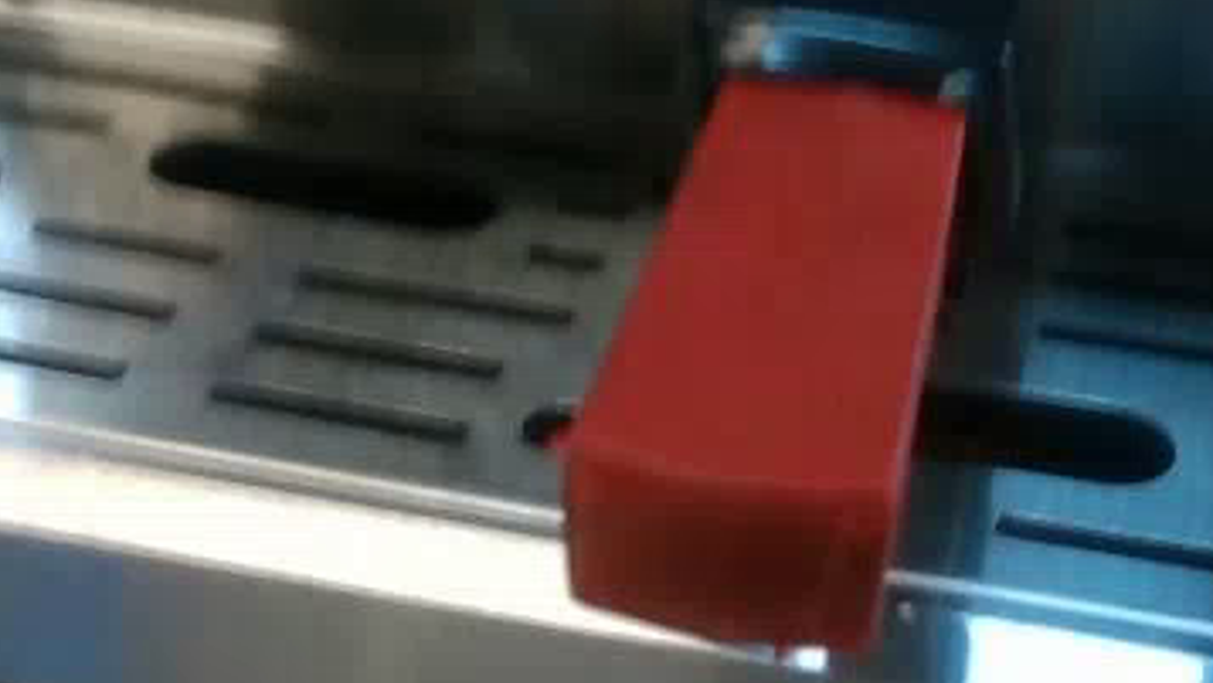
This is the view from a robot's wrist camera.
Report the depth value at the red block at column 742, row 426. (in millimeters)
~129 millimeters
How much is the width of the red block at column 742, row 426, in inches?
~0.8 inches
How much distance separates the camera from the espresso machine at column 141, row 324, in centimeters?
~29.9 centimeters
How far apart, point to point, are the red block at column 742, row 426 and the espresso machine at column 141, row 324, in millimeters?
~193 millimeters
